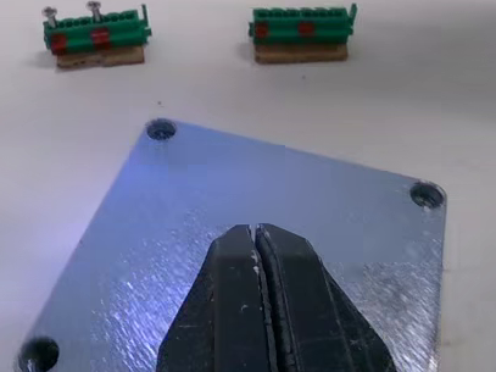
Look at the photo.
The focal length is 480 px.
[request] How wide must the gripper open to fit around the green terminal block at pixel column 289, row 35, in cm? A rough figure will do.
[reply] 2
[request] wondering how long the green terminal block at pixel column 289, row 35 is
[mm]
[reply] 47
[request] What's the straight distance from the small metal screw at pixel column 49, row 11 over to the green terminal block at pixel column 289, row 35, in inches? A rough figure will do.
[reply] 4
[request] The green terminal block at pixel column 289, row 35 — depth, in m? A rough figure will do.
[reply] 0.21
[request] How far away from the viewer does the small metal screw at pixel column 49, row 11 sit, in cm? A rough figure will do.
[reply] 21
